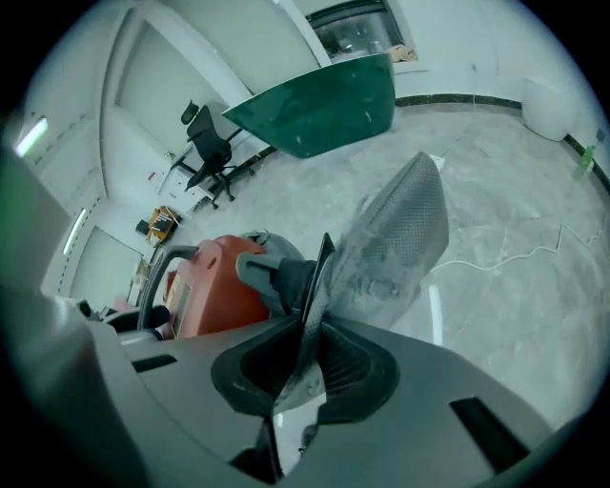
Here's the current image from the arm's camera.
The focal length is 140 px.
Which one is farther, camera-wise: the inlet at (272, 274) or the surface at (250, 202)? the surface at (250, 202)
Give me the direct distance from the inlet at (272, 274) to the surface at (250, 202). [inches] 47.7 in
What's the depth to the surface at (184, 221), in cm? 259.8 cm
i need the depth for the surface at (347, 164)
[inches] 31.5 in
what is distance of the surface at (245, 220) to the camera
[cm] 105.6 cm
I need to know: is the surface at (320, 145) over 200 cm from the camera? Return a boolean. false
